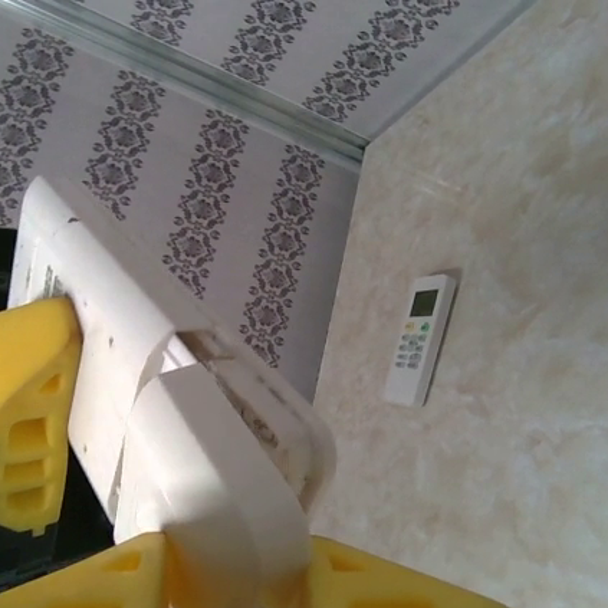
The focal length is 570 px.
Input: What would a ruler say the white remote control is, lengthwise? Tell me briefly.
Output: Looks like 5 in.
